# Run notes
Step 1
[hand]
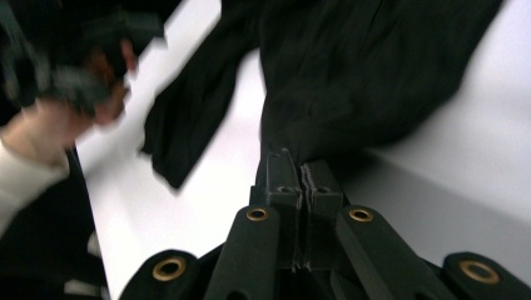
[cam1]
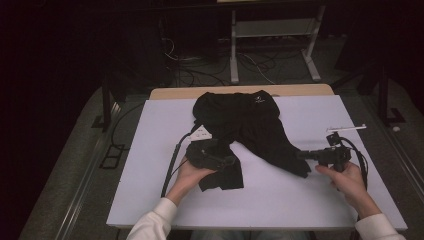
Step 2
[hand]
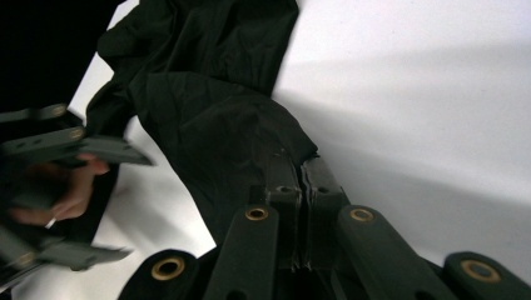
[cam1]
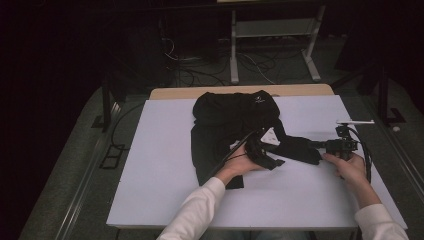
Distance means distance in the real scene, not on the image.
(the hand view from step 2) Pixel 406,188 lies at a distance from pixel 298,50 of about 4 inches.
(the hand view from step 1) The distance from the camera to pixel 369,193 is 6 inches.
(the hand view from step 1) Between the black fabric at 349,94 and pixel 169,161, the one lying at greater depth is pixel 169,161.
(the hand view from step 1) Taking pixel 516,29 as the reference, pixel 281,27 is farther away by 5 inches.
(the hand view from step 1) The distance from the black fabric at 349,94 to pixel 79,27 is 11 inches.
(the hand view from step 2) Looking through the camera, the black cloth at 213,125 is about 7 inches away.
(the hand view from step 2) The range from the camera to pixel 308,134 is 5 inches.
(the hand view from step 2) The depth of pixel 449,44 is 4 inches.
